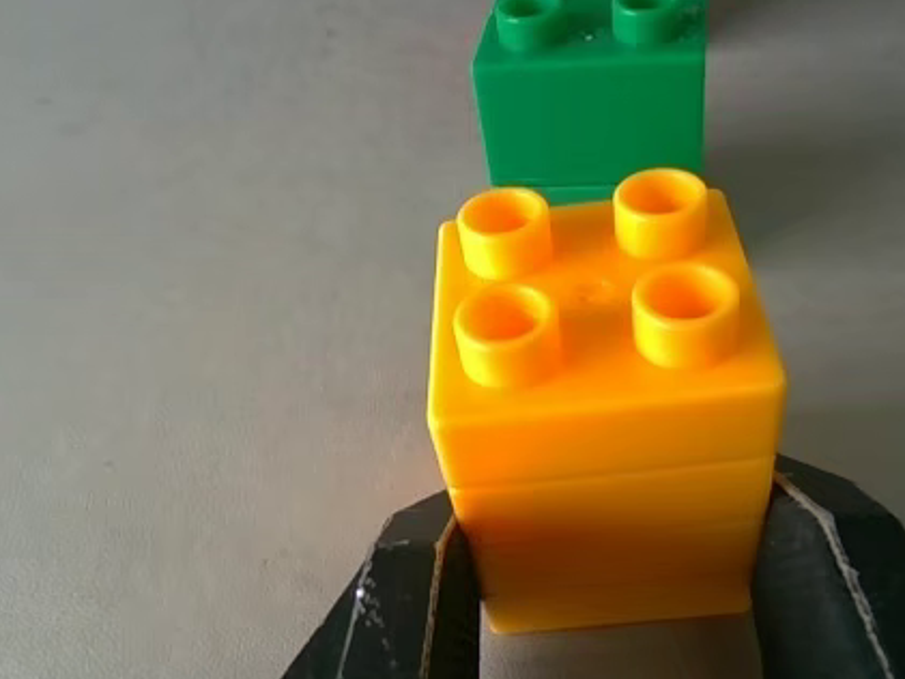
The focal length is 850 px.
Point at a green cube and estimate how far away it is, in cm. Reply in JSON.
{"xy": [587, 69], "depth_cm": 11.5}
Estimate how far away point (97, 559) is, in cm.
11.9
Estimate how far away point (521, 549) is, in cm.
9.4
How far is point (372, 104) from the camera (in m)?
0.184
